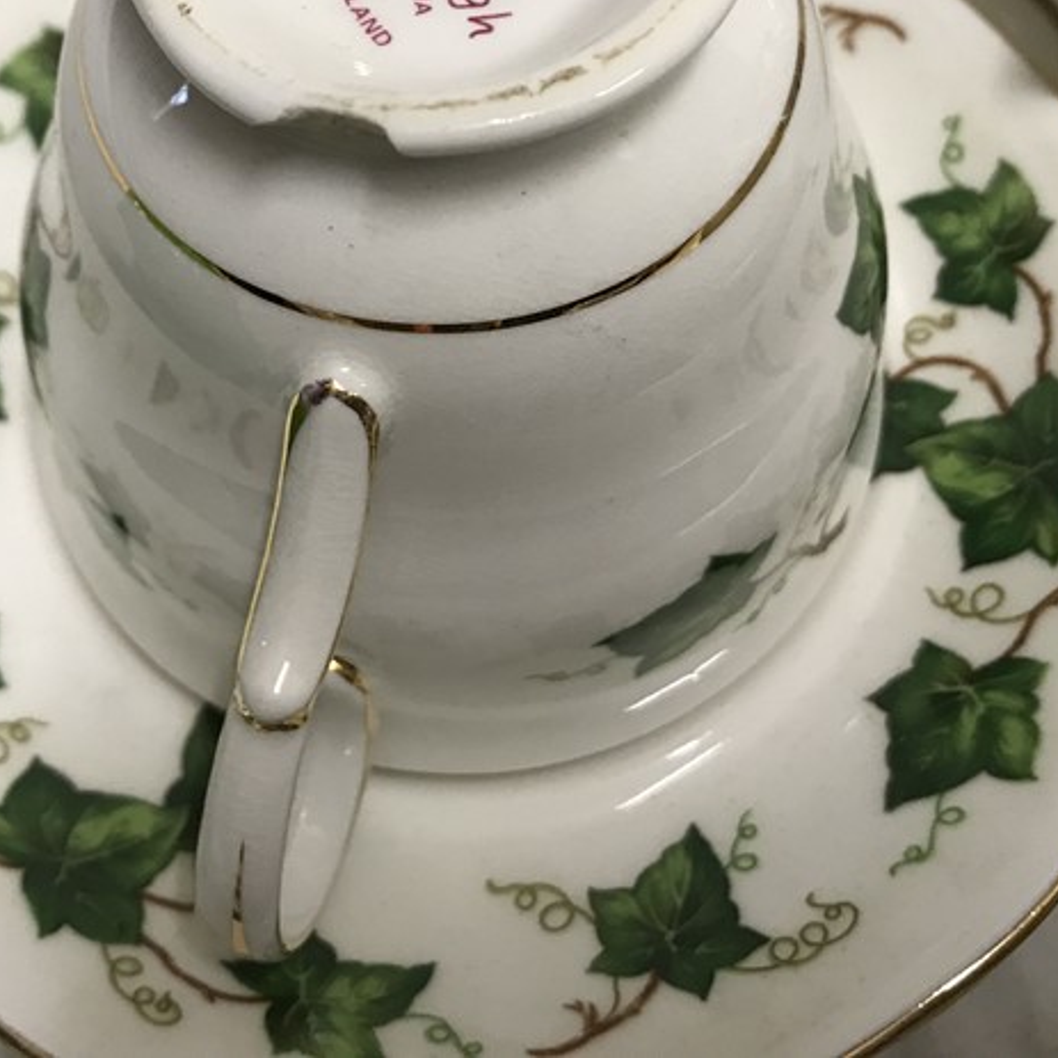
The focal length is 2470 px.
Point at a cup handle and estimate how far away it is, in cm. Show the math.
Location: (293, 693)
Edge pixels: (261, 958), (339, 382)
Span in pixels = sqrt((339 - 261)^2 + (958 - 382)^2) = 581 px
True span ≈ 4.4 cm
Depth = focal length * true span / span in pixels = 2470 * 4.4 / 581 = 18.7 cm
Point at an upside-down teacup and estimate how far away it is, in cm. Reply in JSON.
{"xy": [446, 238], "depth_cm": 18.9}
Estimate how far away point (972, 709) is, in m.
0.23
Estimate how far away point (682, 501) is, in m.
0.21
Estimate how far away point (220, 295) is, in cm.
19.4
